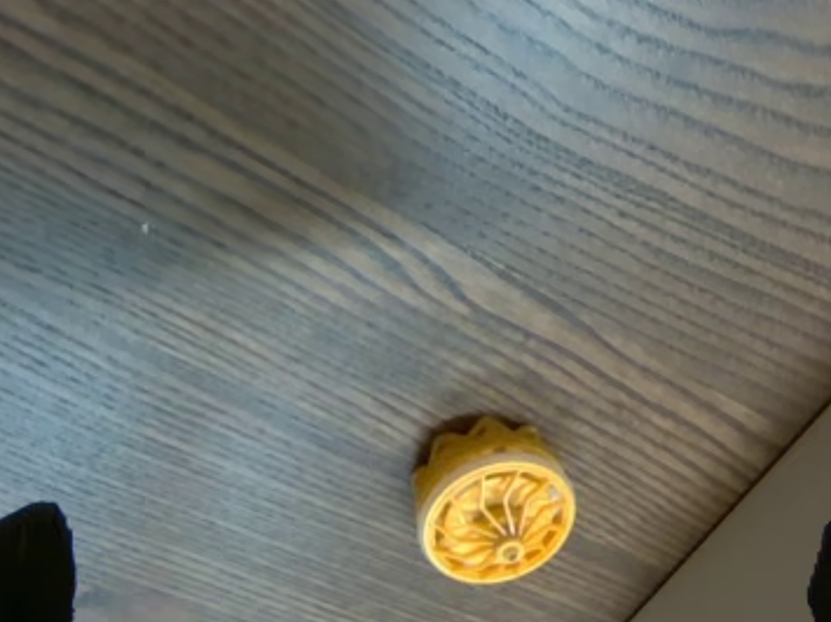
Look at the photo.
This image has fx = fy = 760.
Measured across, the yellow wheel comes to 49 millimeters.
